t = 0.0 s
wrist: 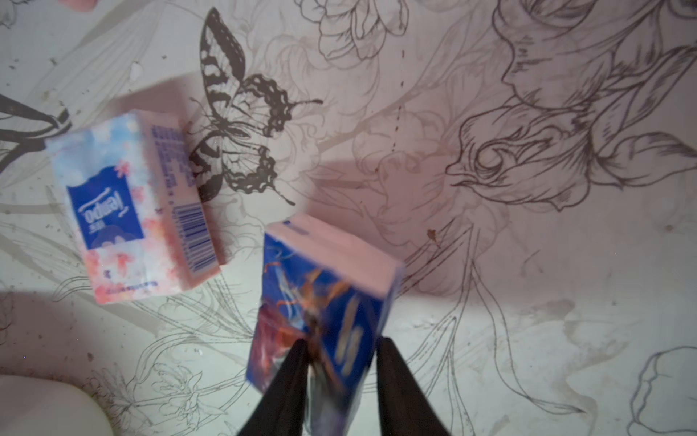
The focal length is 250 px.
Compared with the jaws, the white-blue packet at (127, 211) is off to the left.
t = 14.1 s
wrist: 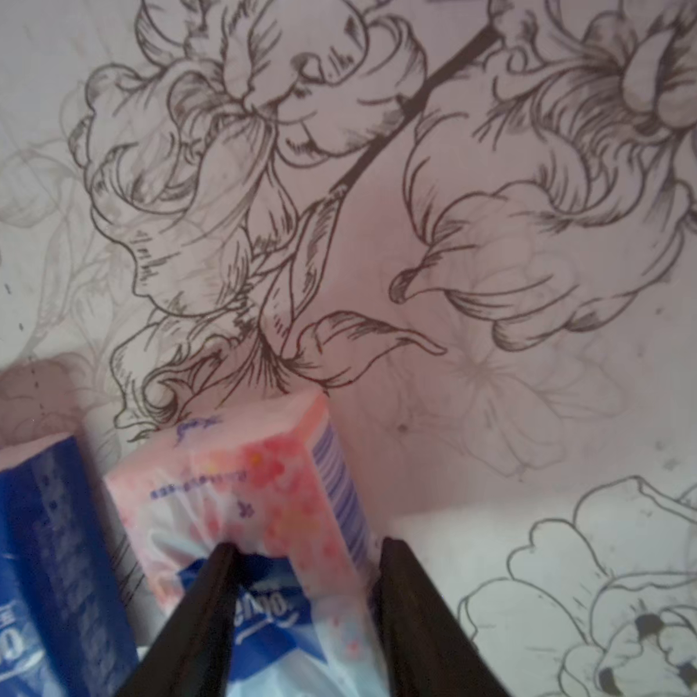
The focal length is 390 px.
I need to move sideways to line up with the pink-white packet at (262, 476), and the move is 1.1 centimeters to the left.
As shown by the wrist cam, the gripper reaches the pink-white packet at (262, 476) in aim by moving up.
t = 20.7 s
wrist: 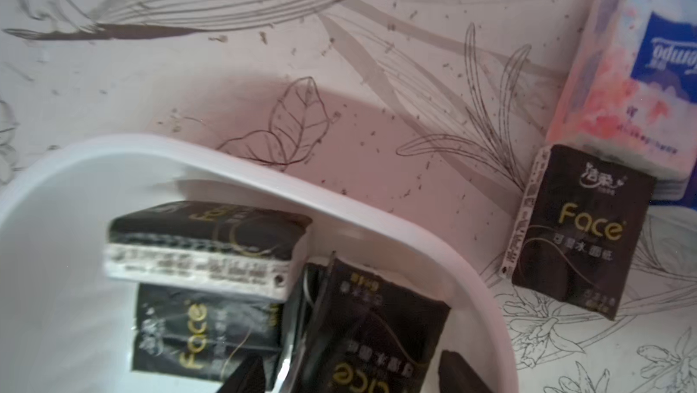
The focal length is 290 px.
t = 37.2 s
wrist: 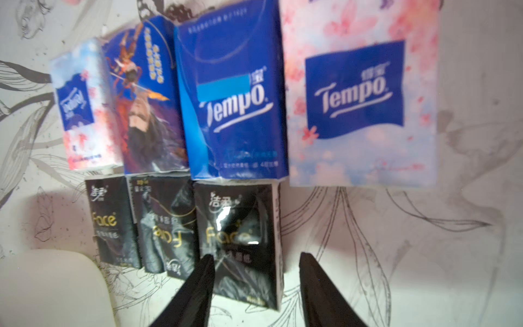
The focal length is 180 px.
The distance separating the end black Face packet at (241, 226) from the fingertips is 2.1 centimeters.
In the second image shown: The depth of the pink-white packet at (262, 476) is 8.4 centimeters.
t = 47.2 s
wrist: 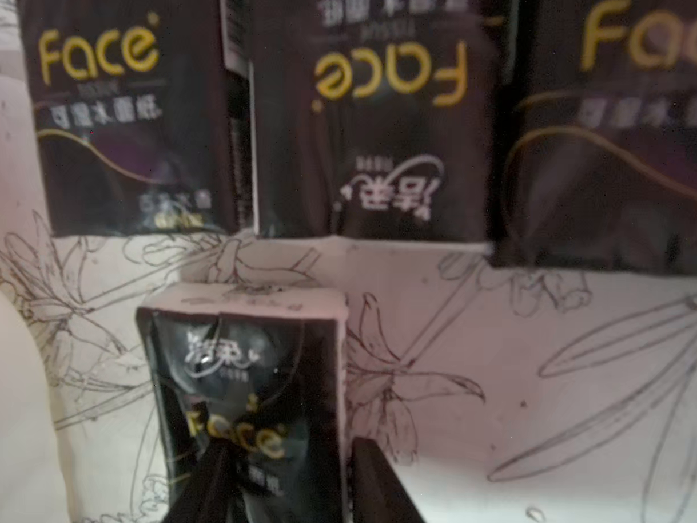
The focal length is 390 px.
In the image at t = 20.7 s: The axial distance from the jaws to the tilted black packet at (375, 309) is 1.2 centimeters.
